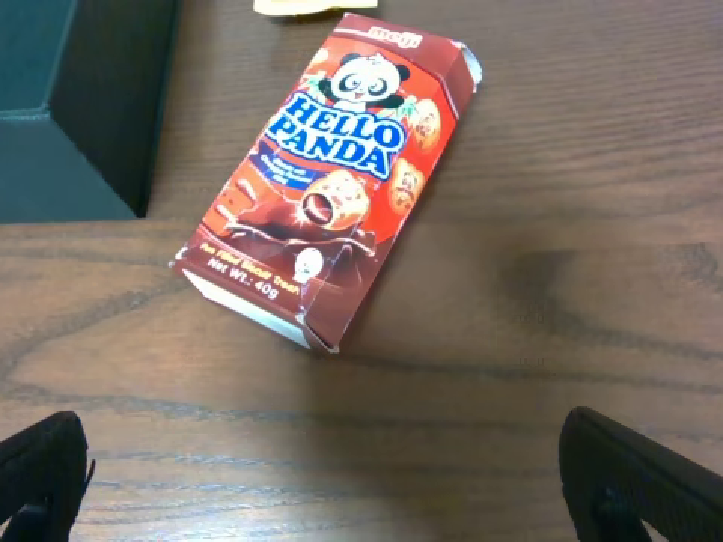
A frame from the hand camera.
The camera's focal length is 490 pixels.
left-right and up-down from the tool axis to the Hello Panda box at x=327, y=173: Right: 0.4 centimetres; up: 2.6 centimetres.
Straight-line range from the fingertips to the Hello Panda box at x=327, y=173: 11.7 centimetres.
